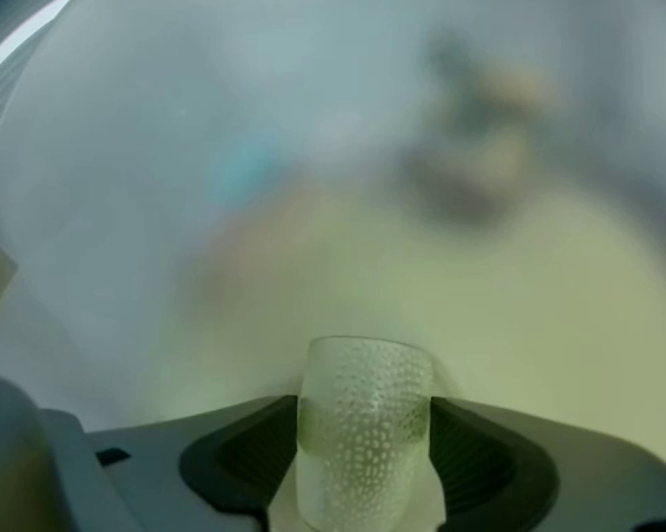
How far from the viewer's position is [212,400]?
0.217 metres

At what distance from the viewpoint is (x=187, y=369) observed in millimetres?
233

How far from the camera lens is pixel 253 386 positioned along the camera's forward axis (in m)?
0.213

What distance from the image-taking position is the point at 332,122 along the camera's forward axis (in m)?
0.330

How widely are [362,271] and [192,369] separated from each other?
0.256 metres

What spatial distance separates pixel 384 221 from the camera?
9.81 inches

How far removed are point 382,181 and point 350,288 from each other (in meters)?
0.152

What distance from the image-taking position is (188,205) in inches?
12.26

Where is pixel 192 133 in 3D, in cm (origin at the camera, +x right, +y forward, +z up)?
(-27.7, 34.9, 26.5)

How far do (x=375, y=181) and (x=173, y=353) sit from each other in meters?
0.364

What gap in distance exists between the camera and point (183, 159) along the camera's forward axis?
343 mm

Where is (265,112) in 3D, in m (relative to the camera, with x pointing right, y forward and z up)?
(-0.133, 0.361, 0.297)

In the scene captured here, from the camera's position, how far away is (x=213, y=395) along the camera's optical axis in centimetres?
21.8

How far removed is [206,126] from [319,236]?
0.354m

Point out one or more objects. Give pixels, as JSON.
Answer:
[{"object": "translucent dimpled sheet", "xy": [361, 431]}]
